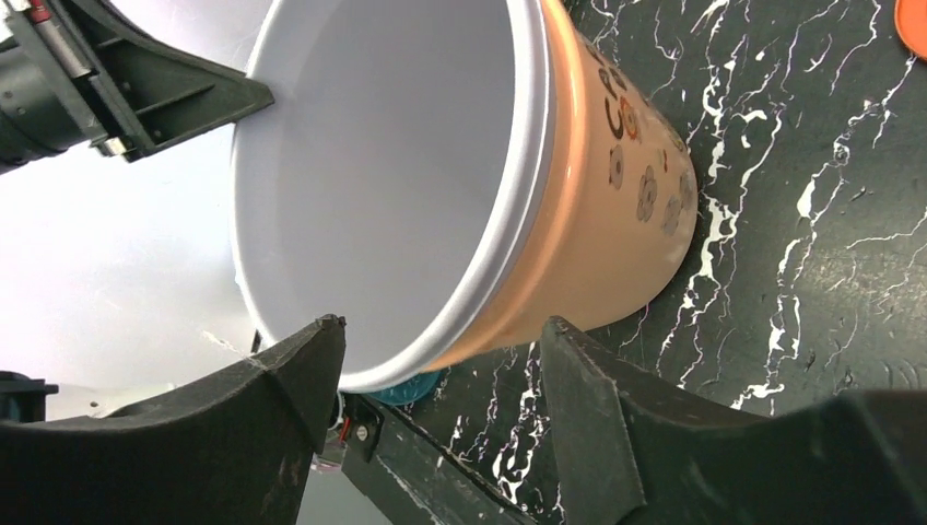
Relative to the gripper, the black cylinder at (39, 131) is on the left.
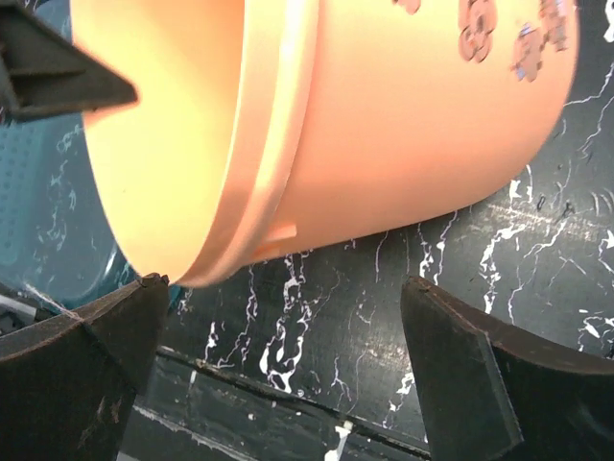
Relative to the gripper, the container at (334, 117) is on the right.
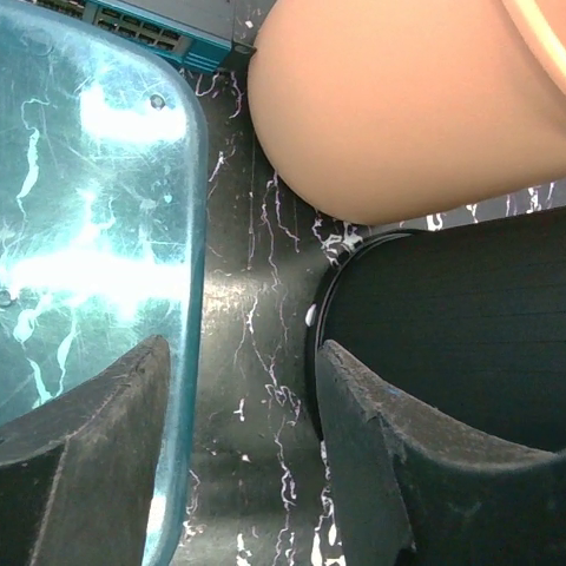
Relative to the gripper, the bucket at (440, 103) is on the right.
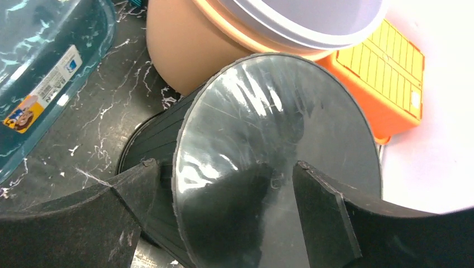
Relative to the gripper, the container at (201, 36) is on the left.
